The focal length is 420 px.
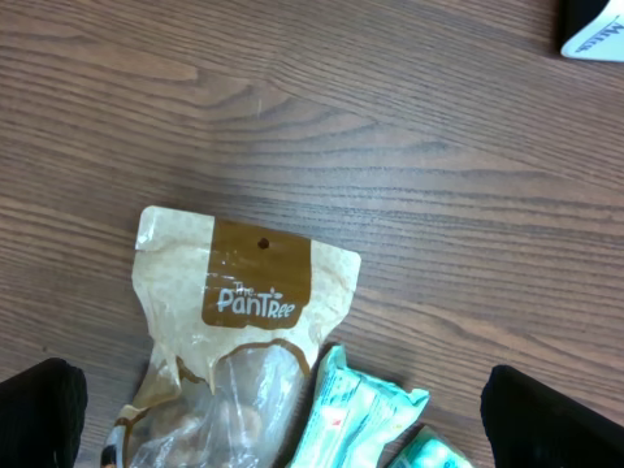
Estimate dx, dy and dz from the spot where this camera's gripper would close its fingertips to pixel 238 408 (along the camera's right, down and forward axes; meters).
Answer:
(-0.039, 0.079, 0.173)

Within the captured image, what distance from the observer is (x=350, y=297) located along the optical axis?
0.30 m

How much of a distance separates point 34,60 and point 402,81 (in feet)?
0.84

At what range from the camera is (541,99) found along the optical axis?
32.4cm

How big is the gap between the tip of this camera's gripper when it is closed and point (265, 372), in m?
0.18

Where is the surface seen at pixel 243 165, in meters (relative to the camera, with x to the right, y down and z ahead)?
(-0.049, -0.048, 0.296)

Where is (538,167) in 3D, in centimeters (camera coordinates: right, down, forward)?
(16.8, -5.0, 32.6)

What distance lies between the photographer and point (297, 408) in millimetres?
292

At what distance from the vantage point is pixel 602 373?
33.9cm

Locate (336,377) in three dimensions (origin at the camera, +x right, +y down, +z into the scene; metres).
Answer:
(0.015, 0.095, 0.282)

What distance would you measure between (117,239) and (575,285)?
1.115 feet

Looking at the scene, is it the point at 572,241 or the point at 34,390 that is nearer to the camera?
the point at 34,390

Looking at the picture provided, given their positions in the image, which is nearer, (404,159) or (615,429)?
(615,429)

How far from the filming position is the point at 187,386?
0.26 metres

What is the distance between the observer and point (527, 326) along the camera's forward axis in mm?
329

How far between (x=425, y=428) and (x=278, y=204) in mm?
199

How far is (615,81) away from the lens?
331mm

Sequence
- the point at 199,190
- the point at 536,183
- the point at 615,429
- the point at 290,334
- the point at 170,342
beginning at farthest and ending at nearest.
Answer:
the point at 536,183 > the point at 199,190 > the point at 290,334 > the point at 170,342 > the point at 615,429

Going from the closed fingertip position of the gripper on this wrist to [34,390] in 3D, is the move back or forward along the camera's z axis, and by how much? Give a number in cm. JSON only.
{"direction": "back", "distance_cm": 1.8}

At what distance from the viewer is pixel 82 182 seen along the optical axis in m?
0.28

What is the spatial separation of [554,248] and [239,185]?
23.9 centimetres

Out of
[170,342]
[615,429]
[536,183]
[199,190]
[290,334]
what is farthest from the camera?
[536,183]

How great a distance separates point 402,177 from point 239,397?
0.19 m

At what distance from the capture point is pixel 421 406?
286mm

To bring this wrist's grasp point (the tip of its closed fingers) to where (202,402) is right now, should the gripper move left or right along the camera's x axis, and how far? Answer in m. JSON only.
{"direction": "left", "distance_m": 0.061}

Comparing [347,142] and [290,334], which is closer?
[290,334]

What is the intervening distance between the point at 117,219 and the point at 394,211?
0.20 m
